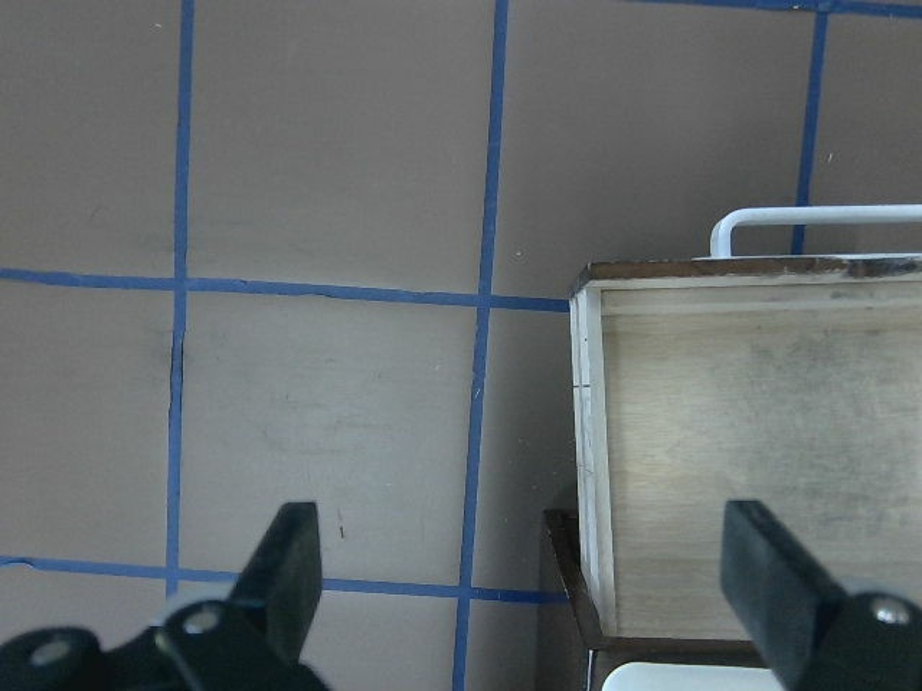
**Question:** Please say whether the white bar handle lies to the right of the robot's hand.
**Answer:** Yes.

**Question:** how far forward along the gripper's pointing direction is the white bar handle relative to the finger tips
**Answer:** 25.7 centimeters.

